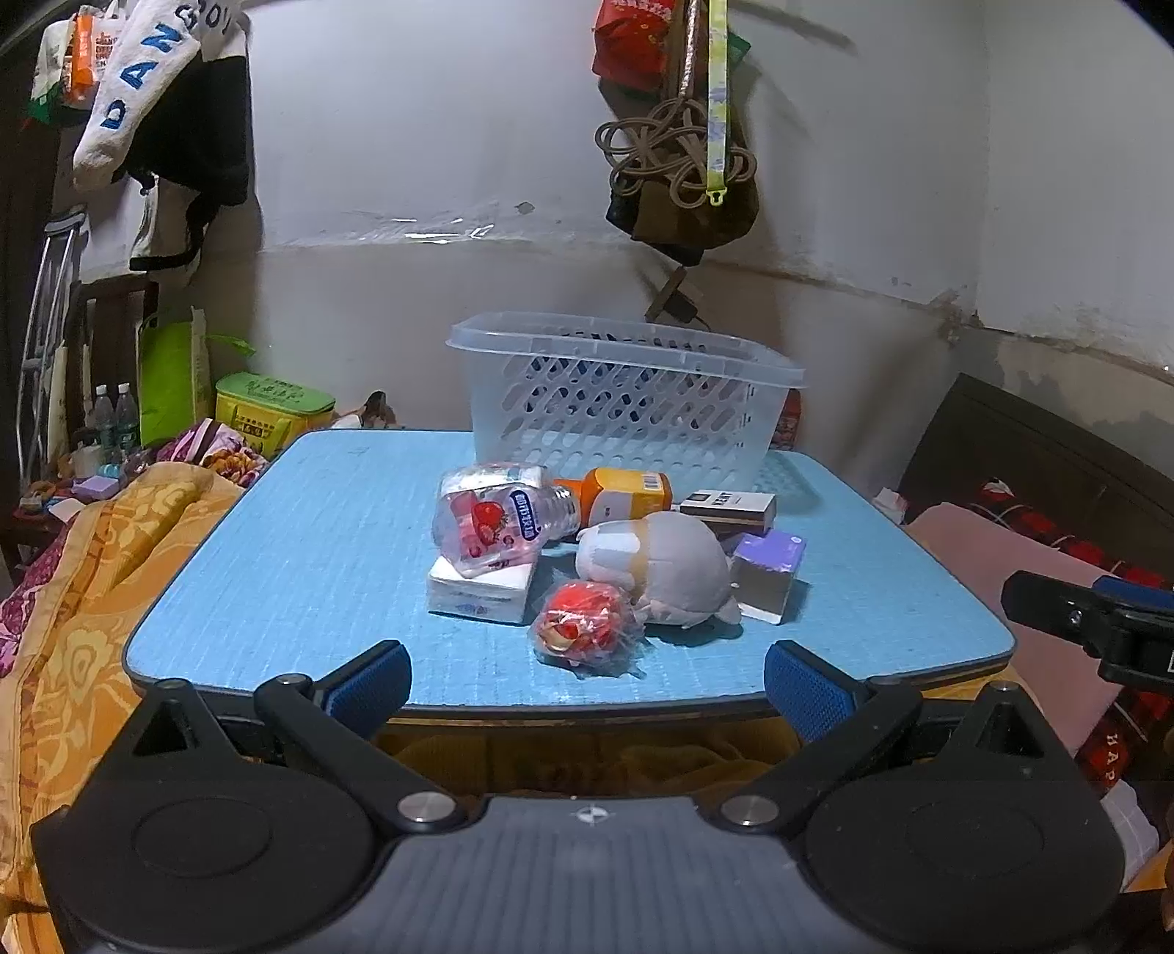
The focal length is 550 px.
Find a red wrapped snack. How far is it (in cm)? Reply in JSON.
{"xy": [584, 624], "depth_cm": 25.1}
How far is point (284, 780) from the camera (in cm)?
5.8
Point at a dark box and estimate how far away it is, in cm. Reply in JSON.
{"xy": [727, 511], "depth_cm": 33.0}
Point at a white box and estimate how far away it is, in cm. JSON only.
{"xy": [481, 591], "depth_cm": 27.8}
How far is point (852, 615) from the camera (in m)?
0.32
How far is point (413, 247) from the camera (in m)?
1.03
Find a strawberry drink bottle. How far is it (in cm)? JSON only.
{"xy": [503, 518], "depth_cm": 28.4}
